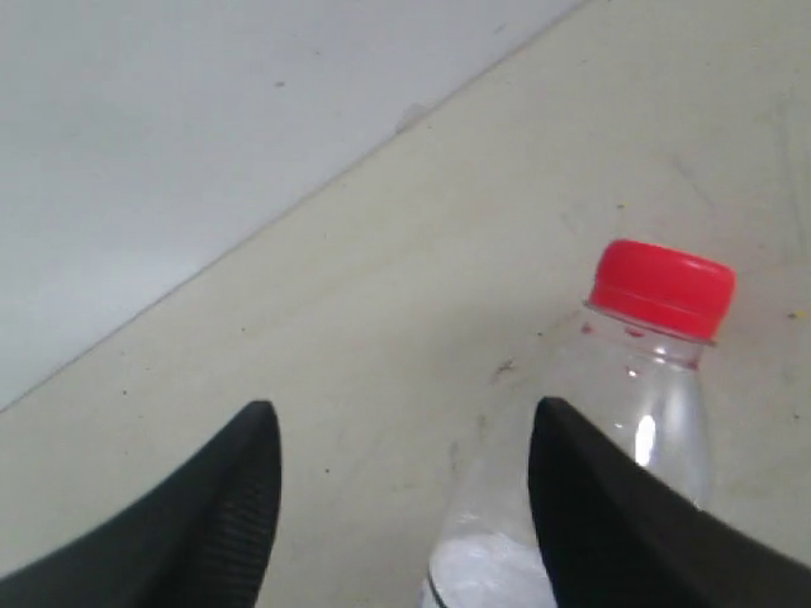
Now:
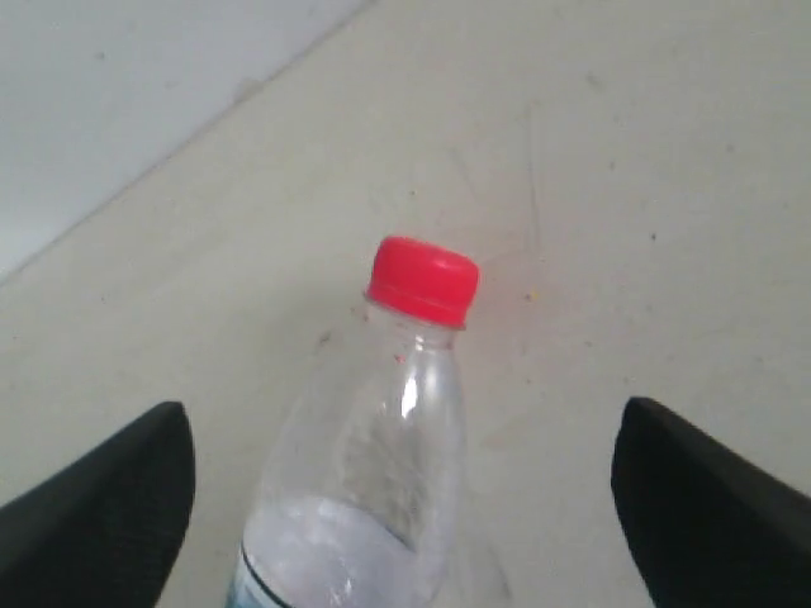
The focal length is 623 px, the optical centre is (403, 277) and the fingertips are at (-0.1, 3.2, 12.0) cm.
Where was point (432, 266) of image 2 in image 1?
[681, 267]
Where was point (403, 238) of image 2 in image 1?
[635, 241]
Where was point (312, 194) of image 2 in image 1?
[490, 216]
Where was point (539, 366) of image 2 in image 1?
[806, 399]
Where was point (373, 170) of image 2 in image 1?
[567, 186]
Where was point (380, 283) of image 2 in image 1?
[611, 287]
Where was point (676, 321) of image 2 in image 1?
out of view
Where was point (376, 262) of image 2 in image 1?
[603, 266]
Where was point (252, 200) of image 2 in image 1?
[417, 226]
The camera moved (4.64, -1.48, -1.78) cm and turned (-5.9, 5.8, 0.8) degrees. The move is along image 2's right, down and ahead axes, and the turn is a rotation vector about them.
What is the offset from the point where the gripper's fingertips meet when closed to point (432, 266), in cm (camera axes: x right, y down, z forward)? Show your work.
Same point in image 1: (681, 267)
Lens distortion: small
With the camera's turn undone = (681, 267) rotated by (5.9, -5.8, -0.8) degrees = (609, 201)
Shift in x = 609 - 432 = 177 px
Pixels from centre = 609 - 403 = 206 px
Depth = (focal length * move right - pixels from centre * move ahead) / shift = (623 * 4.64 - 206 * (-1.78)) / 177 = (2890.72 - (-366.68)) / 177 = 3257.4 / 177 = 18.4 cm
Right of the camera = (x - centre x) * depth / focal length = (432 - 403) * 18.4 / 623 = 0.9 cm
Down from the camera = (y - centre y) * depth / focal length = (266 - 277) * 18.4 / 623 = -0.3 cm
Offset = (right, down, depth) - fingertips = (0.9, -0.3, 18.4) - (-0.1, 3.2, 12.0) = (1.0, -3.5, 6.4) cm
If I closed now, would that point be between the fingertips? no
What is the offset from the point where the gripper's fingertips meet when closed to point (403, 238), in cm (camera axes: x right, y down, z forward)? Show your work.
Same point in image 1: (635, 241)
Lens distortion: small
With the camera's turn undone = (635, 241) rotated by (5.9, -5.8, -0.8) degrees = (567, 175)
Shift in x = 567 - 403 = 164 px
Pixels from centre = 567 - 403 = 164 px
Depth = (focal length * move right - pixels from centre * move ahead) / shift = (623 * 4.64 - 164 * (-1.78)) / 164 = (2890.72 - (-291.92)) / 164 = 3182.64 / 164 = 19.4 cm
Right of the camera = (x - centre x) * depth / focal length = (403 - 403) * 19.4 / 623 = 0.0 cm
Down from the camera = (y - centre y) * depth / focal length = (238 - 277) * 19.4 / 623 = -1.2 cm
Offset = (right, down, depth) - fingertips = (0.0, -1.2, 19.4) - (-0.1, 3.2, 12.0) = (0.1, -4.4, 7.4) cm
If I closed now, would that point be between the fingertips? no
